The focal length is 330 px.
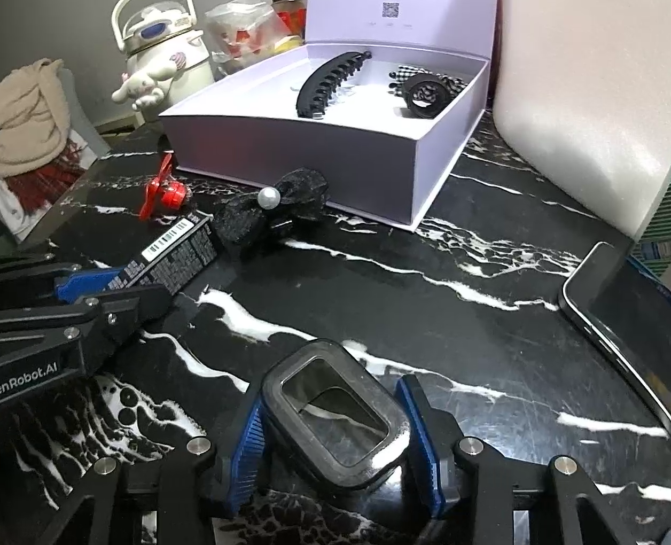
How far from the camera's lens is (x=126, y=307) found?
13.4cm

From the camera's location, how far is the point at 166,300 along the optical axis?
16.1 centimetres

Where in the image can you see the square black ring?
(337, 425)

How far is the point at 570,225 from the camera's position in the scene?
17.9 cm

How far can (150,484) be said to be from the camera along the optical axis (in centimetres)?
6.0

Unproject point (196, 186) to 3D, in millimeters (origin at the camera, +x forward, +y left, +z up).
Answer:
(247, 113, 72)

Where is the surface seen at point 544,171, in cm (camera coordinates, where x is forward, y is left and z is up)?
(21.1, -16.2, 8.2)

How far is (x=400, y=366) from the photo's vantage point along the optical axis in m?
0.13

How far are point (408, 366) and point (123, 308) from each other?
0.442 feet

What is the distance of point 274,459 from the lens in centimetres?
11.3

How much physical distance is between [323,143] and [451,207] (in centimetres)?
8.8

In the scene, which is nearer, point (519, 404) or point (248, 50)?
point (519, 404)

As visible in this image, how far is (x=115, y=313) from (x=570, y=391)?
0.21 m

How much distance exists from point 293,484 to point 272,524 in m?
0.02

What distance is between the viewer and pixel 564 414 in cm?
10.7

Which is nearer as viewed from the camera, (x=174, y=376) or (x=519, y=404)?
(x=519, y=404)

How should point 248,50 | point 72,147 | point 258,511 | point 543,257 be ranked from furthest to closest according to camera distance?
point 72,147
point 248,50
point 543,257
point 258,511

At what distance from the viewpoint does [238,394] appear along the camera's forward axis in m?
0.13
